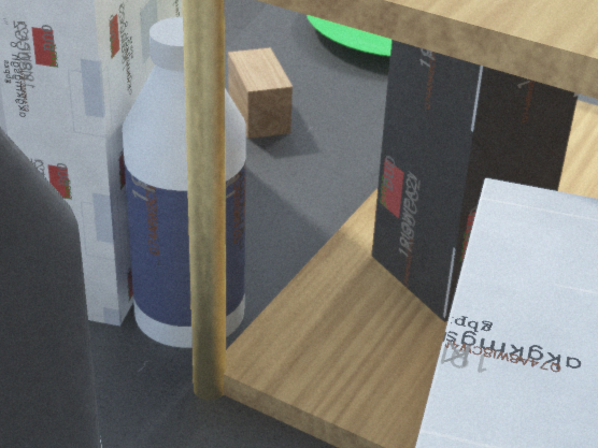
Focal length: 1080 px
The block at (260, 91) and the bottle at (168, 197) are 224 mm apart.
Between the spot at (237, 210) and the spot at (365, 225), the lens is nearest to the spot at (237, 210).
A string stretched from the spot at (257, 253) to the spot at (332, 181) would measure 91 mm.
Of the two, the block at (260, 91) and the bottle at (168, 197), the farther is the block.
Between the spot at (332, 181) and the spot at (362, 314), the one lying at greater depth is the spot at (332, 181).
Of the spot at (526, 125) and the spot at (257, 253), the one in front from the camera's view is the spot at (526, 125).
